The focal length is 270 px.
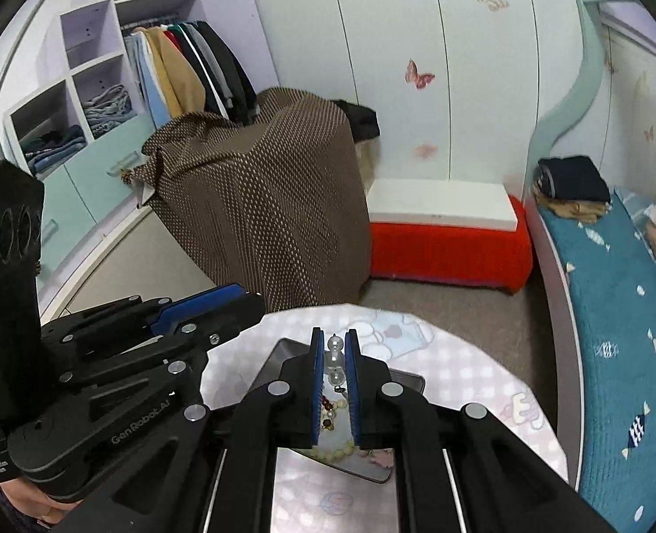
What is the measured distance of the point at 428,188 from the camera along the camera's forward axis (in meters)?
1.097

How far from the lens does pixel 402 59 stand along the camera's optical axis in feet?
2.680

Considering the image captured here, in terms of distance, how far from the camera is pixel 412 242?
1020 mm

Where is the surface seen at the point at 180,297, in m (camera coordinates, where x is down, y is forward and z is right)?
(0.108, 0.857, -0.522)

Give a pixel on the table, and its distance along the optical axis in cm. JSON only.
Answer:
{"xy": [464, 378], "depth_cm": 24.1}

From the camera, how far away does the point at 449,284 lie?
1.160 meters

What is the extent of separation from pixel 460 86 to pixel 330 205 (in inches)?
29.25

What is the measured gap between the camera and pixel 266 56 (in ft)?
2.976

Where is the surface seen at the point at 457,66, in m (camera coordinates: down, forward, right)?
(-0.781, 0.755, 0.497)

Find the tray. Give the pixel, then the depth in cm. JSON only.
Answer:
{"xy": [285, 350], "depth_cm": 25.6}

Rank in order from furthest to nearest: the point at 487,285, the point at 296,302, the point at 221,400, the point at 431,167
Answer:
1. the point at 431,167
2. the point at 487,285
3. the point at 296,302
4. the point at 221,400

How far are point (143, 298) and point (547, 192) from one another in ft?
4.760

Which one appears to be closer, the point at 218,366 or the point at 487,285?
the point at 218,366

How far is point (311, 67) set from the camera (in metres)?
0.945

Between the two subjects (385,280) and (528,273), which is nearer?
(528,273)

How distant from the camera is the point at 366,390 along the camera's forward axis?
81 mm

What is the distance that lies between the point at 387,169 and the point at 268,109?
60.8cm

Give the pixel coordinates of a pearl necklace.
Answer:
[335, 357]

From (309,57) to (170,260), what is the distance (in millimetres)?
989

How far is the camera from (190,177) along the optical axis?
0.621 metres
